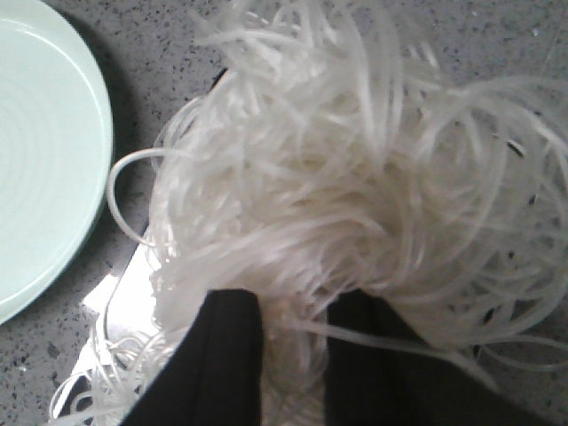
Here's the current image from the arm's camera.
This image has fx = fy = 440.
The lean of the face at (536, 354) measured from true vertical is 90°.
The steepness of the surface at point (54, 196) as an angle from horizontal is 5°.
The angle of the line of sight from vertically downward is 9°.
